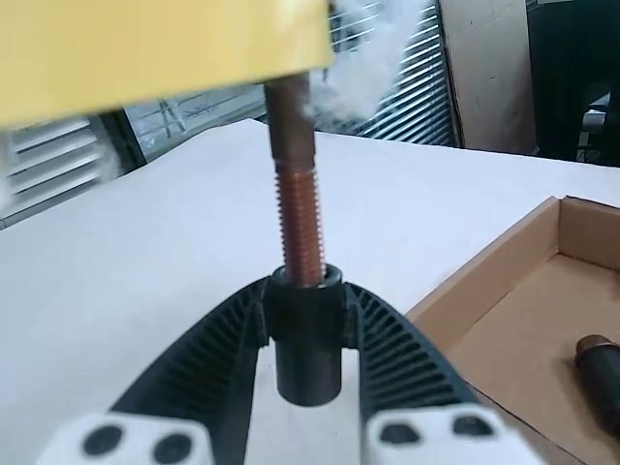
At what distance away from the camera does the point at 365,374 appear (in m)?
0.09

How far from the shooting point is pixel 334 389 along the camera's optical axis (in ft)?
0.42

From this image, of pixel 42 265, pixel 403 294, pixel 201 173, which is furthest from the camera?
pixel 201 173

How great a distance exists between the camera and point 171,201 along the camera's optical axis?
21.29 inches

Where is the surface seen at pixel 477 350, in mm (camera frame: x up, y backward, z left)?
(-68, -253, -92)

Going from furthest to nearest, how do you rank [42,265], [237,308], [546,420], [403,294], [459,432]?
[42,265] → [403,294] → [546,420] → [237,308] → [459,432]

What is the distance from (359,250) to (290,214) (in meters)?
0.27

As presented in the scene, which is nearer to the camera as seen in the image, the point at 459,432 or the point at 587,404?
the point at 459,432

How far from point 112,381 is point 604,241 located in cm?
33.5

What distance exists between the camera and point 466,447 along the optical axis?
0.234ft

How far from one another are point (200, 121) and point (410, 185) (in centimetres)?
53.9

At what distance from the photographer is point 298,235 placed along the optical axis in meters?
0.11

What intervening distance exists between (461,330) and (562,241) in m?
0.12

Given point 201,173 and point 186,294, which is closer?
point 186,294

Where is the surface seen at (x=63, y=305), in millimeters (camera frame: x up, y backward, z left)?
(-61, -369, 213)

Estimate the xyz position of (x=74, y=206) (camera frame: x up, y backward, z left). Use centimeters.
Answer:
(3.5, -58.1, 32.2)

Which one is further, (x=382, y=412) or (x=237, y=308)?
(x=237, y=308)

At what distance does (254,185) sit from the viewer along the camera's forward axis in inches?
21.34

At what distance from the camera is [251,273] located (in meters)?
0.37

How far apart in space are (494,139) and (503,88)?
188 mm

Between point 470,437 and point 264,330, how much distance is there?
6.1cm

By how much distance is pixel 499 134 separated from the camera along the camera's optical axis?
1.71m

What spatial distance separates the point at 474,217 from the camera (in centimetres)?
39.0
